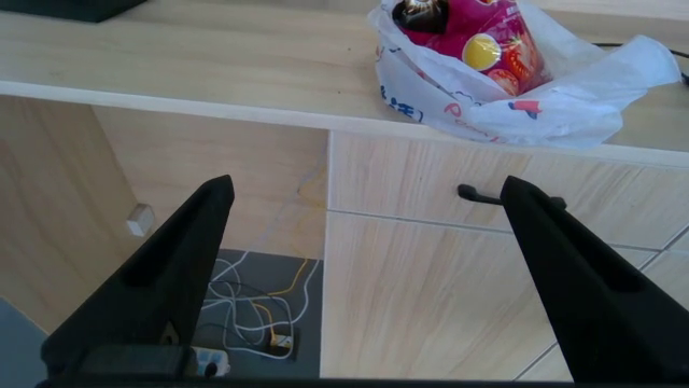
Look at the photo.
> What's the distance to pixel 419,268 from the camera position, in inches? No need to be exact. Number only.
22
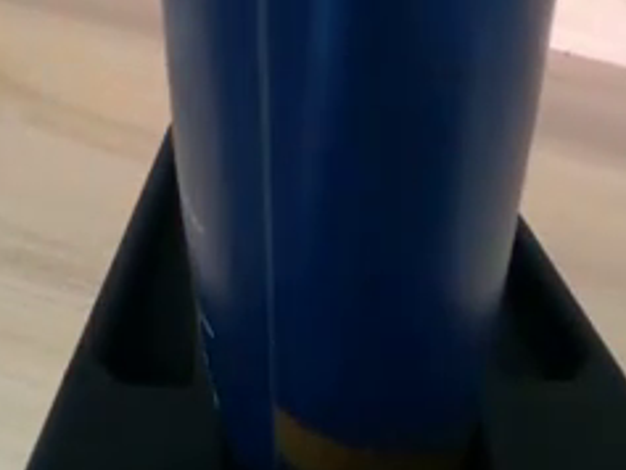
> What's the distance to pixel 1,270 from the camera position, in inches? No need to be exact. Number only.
16
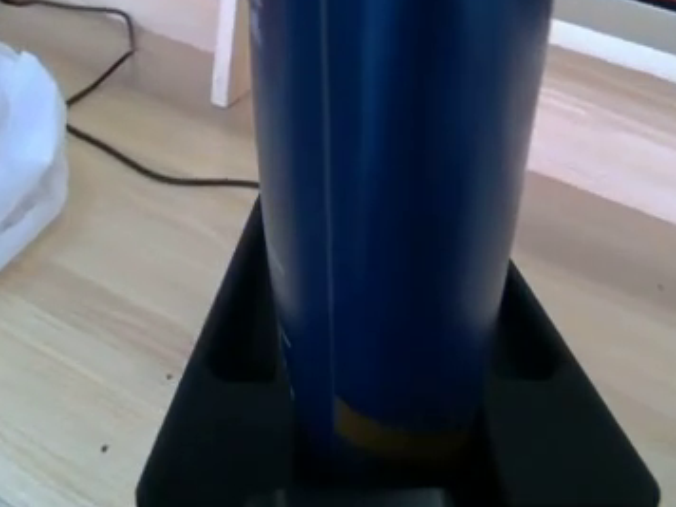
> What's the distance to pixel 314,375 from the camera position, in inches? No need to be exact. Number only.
3
